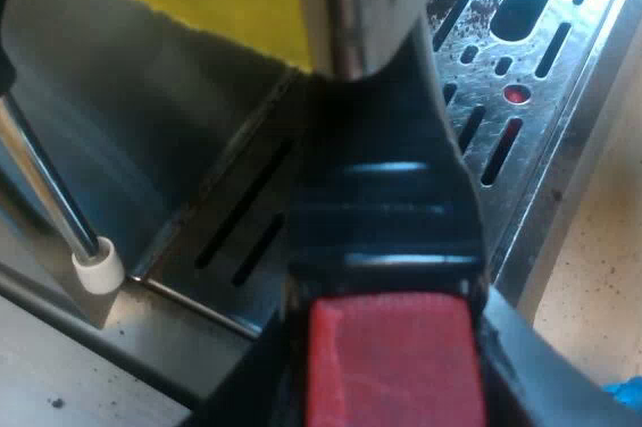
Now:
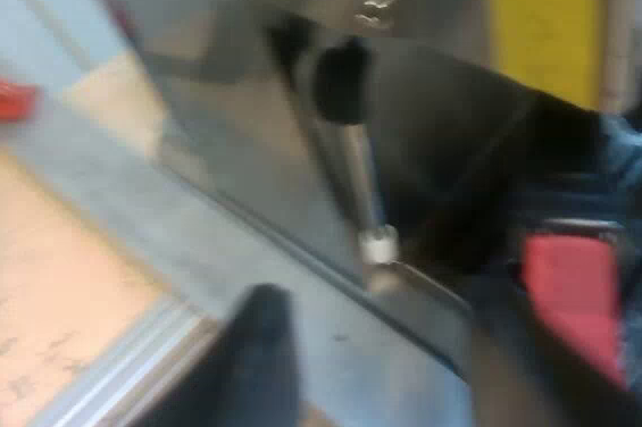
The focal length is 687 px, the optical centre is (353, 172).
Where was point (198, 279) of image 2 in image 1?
out of view
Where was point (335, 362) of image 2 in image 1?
out of view
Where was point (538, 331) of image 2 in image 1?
on the gripper
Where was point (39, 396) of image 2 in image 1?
out of view
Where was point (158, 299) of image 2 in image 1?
out of view
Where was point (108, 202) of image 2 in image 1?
out of view
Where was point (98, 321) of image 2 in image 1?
out of view
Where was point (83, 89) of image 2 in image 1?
out of view
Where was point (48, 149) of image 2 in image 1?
out of view
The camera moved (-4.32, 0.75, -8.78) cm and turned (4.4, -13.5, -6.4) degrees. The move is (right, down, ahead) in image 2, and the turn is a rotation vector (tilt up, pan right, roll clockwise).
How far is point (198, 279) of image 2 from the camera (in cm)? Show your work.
Match in image 1: out of view, so can't triangulate
Estimated depth ≈ 36.4 cm
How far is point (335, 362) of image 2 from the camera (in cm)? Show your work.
Match in image 1: out of view, so can't triangulate
Estimated depth ≈ 31.8 cm
